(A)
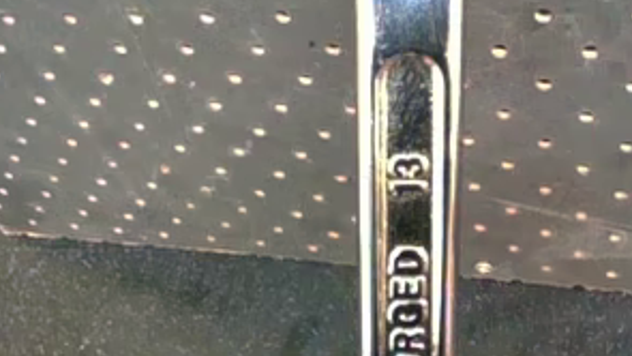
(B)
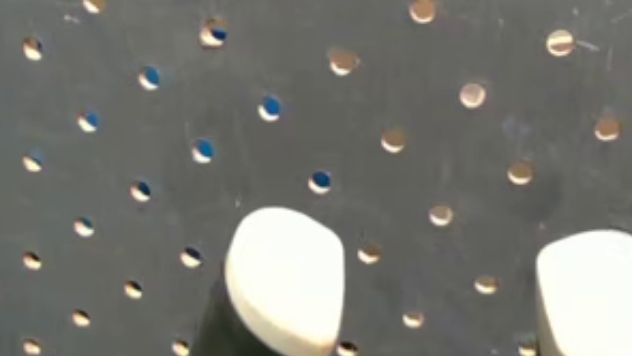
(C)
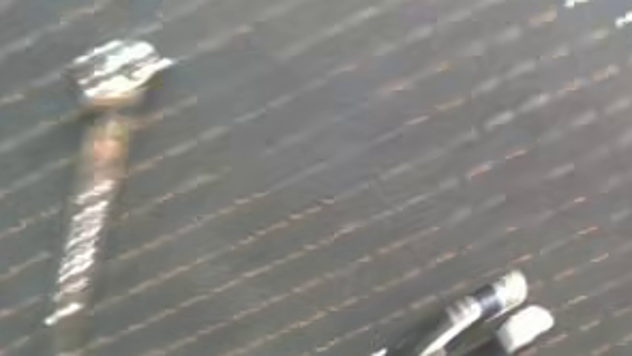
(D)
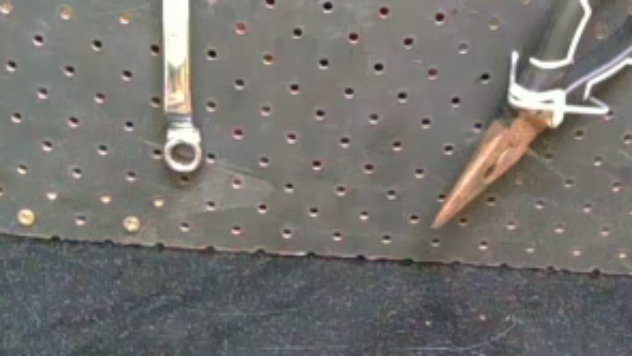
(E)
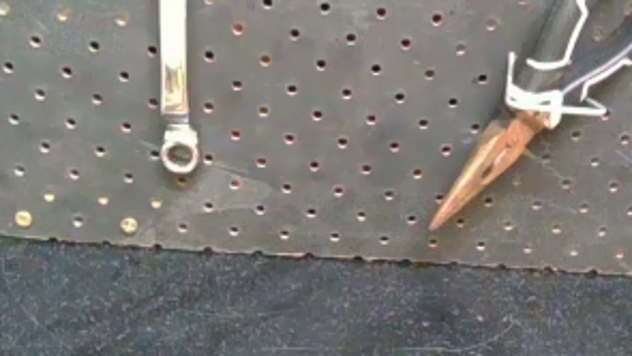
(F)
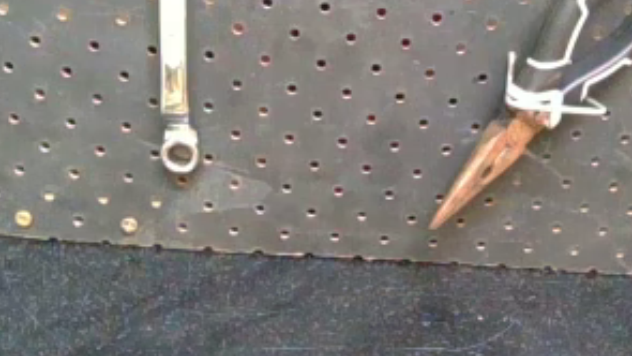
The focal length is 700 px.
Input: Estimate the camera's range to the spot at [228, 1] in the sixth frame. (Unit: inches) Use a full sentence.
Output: The estimated depth of the spot at [228, 1] in the sixth frame from the camera is 12.7 in.
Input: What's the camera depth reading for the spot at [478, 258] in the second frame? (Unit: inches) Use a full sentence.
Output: The distance from the camera to the spot at [478, 258] in the second frame comes out to 5.7 in.
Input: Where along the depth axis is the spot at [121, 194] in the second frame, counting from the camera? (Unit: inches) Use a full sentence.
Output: The distance between the lens and the spot at [121, 194] in the second frame is 6.3 in.
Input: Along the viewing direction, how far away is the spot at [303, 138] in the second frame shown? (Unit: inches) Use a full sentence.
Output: The spot at [303, 138] in the second frame shown appears at a camera distance of 5.7 in.
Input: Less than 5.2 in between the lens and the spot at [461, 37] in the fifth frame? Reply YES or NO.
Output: NO
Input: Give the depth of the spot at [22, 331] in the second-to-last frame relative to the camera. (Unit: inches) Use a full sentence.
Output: Measured from the camera, the spot at [22, 331] in the second-to-last frame is 12.8 in away.
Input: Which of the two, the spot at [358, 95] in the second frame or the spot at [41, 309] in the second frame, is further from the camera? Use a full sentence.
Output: Between the spot at [358, 95] in the second frame and the spot at [41, 309] in the second frame, the object deeper in the scene is the spot at [41, 309] in the second frame.
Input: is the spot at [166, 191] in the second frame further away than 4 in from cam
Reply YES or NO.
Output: YES
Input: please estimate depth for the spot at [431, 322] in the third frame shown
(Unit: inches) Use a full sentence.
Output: By my estimate, the spot at [431, 322] in the third frame shown is 13.9 in from the camera.
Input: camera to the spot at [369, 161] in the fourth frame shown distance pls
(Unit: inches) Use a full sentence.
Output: Seen from the camera, the spot at [369, 161] in the fourth frame shown lies at a depth of 14.0 in.
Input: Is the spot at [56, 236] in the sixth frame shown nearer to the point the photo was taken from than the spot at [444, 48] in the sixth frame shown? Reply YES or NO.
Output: NO
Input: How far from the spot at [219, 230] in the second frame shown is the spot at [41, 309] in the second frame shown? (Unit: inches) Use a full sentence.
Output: As the crow flies, the spot at [41, 309] in the second frame shown to the spot at [219, 230] in the second frame shown is 2.2 in.
